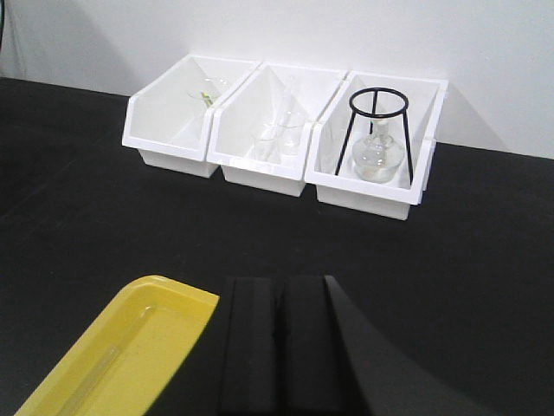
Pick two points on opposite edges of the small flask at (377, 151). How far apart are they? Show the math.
Physical span ≈ 7.1 cm
Edges: (361, 139), (397, 167)
Span in pixels = √((397 − 361)² + (167 − 139)²) = 46 px
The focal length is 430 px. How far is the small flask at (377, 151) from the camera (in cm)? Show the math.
Depth = focal length × physical span / span in pixels = 430 × 7.1 / 46 = 66.4 cm
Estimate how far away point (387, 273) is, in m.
0.534
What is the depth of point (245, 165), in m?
0.625
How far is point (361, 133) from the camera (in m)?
0.625
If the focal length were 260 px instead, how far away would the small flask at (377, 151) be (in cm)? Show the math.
Depth = focal length × physical span / span in pixels = 260 × 7.1 / 46 = 40.1 cm
